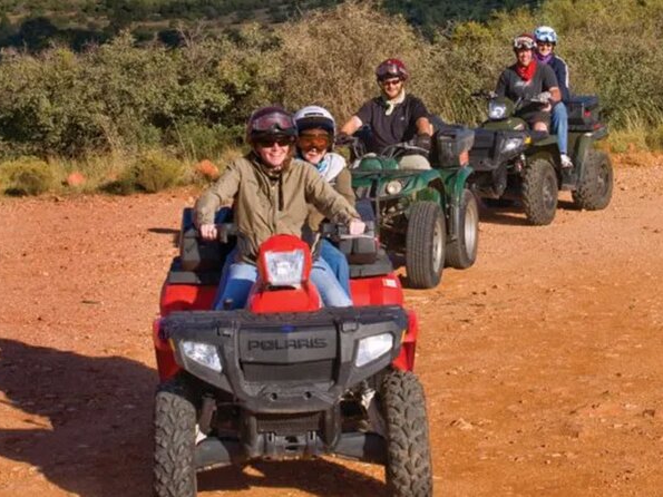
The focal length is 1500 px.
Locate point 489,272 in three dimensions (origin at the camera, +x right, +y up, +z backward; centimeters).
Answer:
(125, -19, -1185)

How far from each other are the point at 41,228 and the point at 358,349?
9.85m

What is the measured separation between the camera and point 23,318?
34.5ft

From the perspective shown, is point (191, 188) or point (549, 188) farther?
point (191, 188)

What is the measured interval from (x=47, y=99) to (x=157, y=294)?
36.1 feet

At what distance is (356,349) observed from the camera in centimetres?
566

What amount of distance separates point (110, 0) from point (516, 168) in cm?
5354

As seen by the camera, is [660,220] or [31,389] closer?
[31,389]

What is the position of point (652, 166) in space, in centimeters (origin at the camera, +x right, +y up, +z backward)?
(387, 99, -1810)

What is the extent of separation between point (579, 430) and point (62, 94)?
15845 mm

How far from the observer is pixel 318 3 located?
45254 millimetres

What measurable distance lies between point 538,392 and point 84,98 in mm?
14573

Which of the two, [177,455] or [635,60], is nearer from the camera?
[177,455]

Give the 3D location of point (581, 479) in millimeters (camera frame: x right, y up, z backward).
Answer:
(1063, -985, -6387)

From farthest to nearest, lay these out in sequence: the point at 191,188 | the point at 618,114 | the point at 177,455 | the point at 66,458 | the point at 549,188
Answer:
the point at 618,114, the point at 191,188, the point at 549,188, the point at 66,458, the point at 177,455

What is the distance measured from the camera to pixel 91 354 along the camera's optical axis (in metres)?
9.30

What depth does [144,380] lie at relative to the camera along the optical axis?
8625 millimetres

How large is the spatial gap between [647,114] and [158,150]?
682cm

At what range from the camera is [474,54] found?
2222cm

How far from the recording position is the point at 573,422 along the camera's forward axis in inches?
287

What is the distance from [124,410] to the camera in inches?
312

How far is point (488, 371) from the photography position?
27.8 feet

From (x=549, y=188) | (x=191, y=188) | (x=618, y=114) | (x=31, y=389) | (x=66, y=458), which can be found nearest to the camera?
(x=66, y=458)
